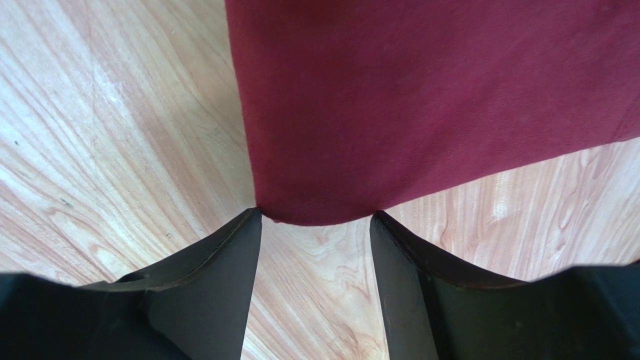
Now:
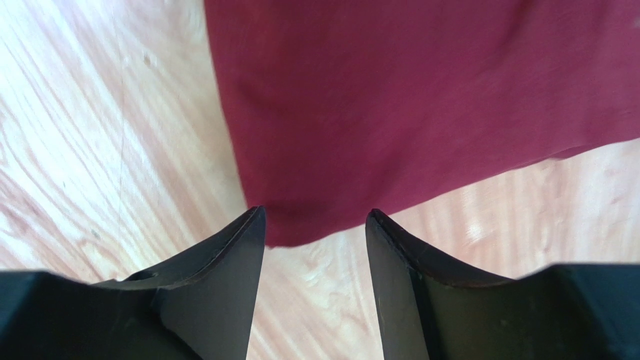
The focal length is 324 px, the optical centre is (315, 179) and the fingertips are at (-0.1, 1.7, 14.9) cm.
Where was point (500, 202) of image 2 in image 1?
[535, 182]
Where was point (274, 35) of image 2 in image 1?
out of view
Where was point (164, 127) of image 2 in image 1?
[151, 74]
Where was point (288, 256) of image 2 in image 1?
[298, 231]
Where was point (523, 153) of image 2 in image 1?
[588, 138]
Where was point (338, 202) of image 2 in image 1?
[365, 183]
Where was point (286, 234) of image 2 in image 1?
[299, 214]
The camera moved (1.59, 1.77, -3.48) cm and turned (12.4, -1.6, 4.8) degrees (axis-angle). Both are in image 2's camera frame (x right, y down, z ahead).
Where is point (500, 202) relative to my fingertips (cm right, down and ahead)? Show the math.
In image 1: (535, 182)
Lens distortion: small
Without the rotation = (535, 182) rotated by (-12.4, 1.6, -4.8) degrees = (556, 234)
Disparity in x = 556 - 500 = 56 px
Pixels from centre = 556 - 315 = 241 px
Depth = (focal length * move right - pixels from centre * move ahead) / disparity = (324 * 1.59 - 241 * (-3.48)) / 56 = (515.16 - (-838.68)) / 56 = 1353.84 / 56 = 24.2 cm
Right of the camera: about 14.0 cm
Down from the camera: about 1.8 cm
Offset = (right, down, depth) - fingertips = (14.0, 1.8, 24.2) - (-0.1, 1.7, 14.9) = (14.1, 0.1, 9.3) cm
Between the fingers? no
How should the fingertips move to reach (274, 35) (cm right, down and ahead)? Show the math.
In image 1: out of view, so can't triangulate
Estimated depth: about 14.4 cm
Right of the camera = (x - centre x) * depth / focal length = (274 - 315) * 14.4 / 324 = -1.8 cm
Down from the camera = (y - centre y) * depth / focal length = (35 - 179) * 14.4 / 324 = -6.4 cm
Offset = (right, down, depth) - fingertips = (-1.8, -6.4, 14.4) - (-0.1, 1.7, 14.9) = (-1.7, -8.1, -0.5) cm
Between the fingers? no
